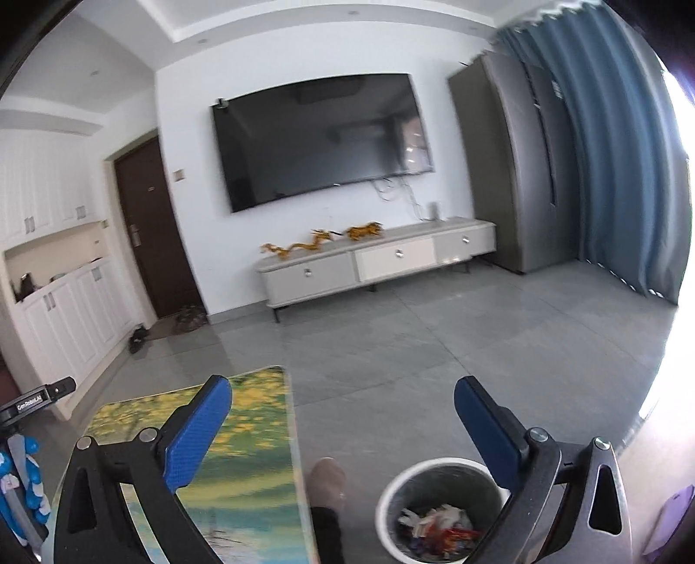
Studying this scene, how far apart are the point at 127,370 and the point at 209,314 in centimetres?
88.6

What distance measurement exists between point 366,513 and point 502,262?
201.4cm

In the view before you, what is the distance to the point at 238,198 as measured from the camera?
169.6cm

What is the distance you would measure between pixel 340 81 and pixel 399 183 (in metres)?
0.946

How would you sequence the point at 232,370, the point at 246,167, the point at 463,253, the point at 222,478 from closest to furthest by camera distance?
the point at 222,478 < the point at 232,370 < the point at 246,167 < the point at 463,253

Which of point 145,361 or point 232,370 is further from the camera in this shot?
point 145,361

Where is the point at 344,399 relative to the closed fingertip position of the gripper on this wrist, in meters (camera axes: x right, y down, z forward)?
(0.004, 0.364, 0.916)

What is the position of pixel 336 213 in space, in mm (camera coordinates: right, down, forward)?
(-48, -655, 1909)

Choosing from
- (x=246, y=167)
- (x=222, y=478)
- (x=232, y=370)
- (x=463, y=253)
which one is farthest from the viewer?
(x=463, y=253)

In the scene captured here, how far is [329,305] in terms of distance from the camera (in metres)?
1.953

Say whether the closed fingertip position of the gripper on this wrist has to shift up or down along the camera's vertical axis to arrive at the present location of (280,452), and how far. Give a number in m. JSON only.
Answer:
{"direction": "down", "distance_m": 0.186}

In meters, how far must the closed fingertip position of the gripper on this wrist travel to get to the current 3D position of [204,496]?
0.346

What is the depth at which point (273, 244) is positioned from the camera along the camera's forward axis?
1912mm

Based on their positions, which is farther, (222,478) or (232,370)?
(232,370)

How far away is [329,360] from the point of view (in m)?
1.331

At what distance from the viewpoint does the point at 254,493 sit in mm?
275

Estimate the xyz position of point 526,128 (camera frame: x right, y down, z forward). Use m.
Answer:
(1.302, -1.232, 1.253)

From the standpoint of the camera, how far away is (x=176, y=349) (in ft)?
5.814

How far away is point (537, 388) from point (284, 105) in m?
2.224

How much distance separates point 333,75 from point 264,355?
2.070 metres

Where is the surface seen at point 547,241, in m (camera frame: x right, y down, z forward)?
(1.602, -0.473, 1.613)

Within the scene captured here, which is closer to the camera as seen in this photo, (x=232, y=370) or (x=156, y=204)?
(x=232, y=370)

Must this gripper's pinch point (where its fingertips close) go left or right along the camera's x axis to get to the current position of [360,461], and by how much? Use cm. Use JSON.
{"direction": "right", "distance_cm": 5.5}

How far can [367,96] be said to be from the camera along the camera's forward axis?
155.6cm

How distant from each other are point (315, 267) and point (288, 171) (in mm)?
721

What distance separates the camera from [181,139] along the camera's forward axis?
1.494 meters

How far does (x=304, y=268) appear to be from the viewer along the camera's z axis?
1.735m
